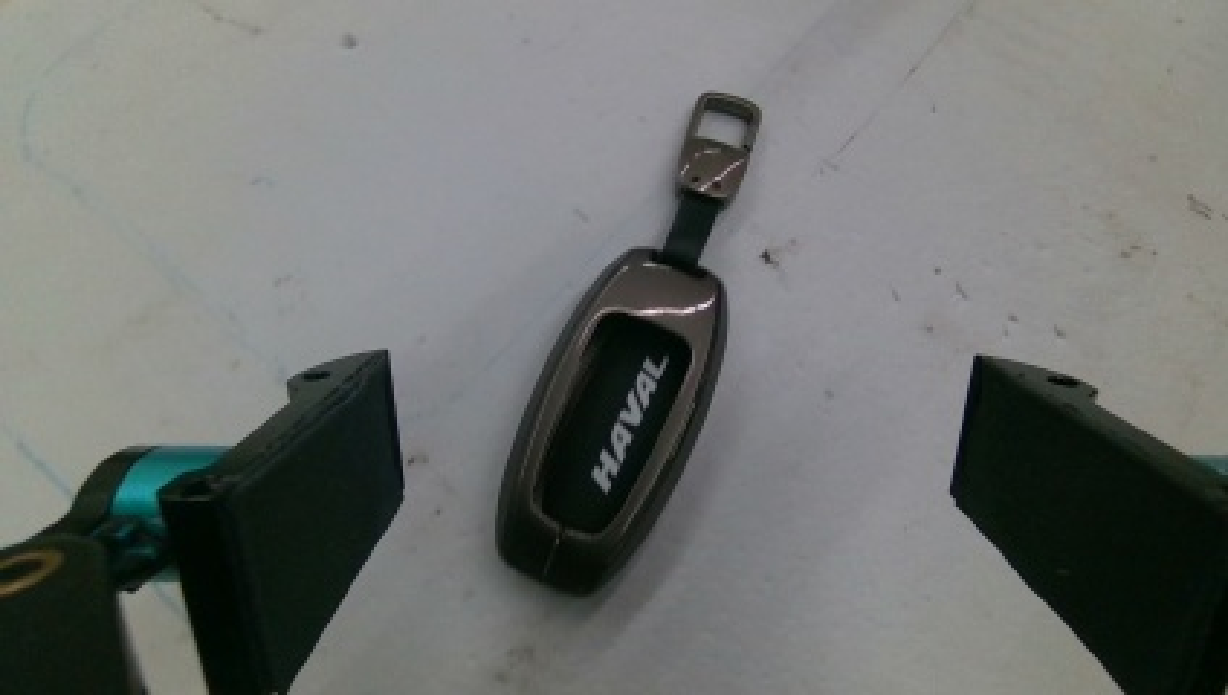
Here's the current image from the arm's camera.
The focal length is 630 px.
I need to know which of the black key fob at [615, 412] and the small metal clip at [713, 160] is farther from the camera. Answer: the small metal clip
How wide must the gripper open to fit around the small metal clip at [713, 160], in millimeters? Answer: approximately 19mm
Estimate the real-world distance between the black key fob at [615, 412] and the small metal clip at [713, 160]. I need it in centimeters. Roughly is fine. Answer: approximately 9cm
